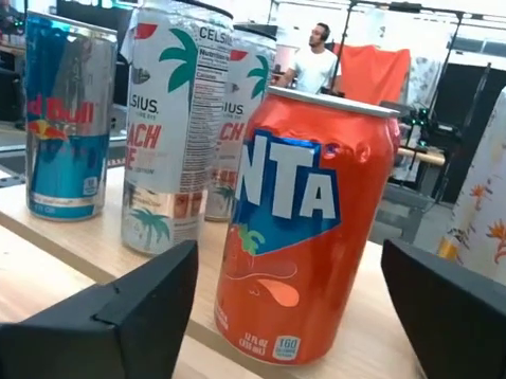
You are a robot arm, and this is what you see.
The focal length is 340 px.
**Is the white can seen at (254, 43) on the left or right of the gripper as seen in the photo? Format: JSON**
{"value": "left"}

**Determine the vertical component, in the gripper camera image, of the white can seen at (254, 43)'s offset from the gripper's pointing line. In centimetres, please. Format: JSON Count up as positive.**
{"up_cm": 7.0}

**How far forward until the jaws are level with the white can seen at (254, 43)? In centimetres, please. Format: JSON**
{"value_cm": 18.2}

